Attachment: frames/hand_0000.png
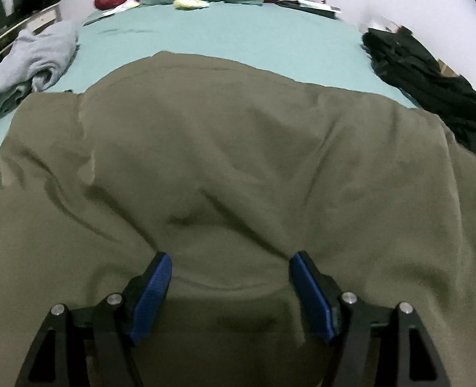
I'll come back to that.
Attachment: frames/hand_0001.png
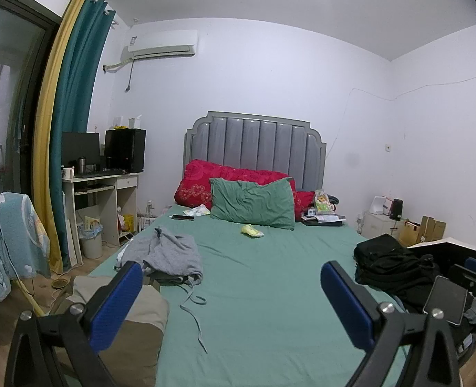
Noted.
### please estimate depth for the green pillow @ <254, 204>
154.4 centimetres

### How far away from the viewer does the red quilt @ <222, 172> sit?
191.5 centimetres

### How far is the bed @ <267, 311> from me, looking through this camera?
60.8 centimetres

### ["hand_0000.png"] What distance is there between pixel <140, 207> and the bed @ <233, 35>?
41.5 centimetres

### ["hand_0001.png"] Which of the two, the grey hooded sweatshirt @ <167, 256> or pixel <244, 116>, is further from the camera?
pixel <244, 116>

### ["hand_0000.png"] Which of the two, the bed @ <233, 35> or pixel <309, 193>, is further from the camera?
the bed @ <233, 35>

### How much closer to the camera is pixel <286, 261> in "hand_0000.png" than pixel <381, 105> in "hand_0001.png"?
205.6 centimetres

